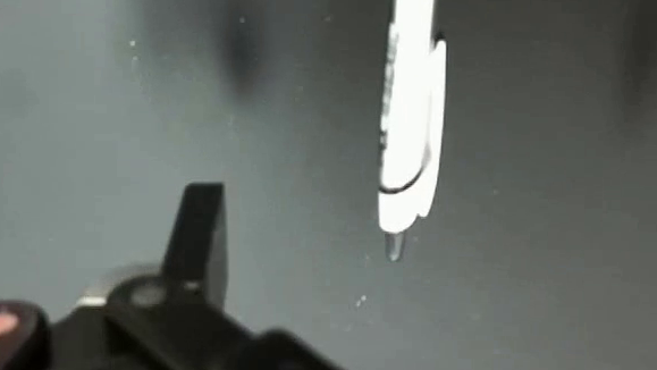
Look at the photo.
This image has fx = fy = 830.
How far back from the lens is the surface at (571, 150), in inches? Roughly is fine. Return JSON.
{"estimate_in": 8}
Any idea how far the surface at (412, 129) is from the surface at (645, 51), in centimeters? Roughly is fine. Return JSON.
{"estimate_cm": 6}
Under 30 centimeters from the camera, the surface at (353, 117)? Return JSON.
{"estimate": true}
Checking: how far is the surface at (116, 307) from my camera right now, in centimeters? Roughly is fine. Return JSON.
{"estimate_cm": 11}
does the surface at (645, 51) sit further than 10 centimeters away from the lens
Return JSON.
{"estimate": true}
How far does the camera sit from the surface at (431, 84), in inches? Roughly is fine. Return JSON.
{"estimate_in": 8}
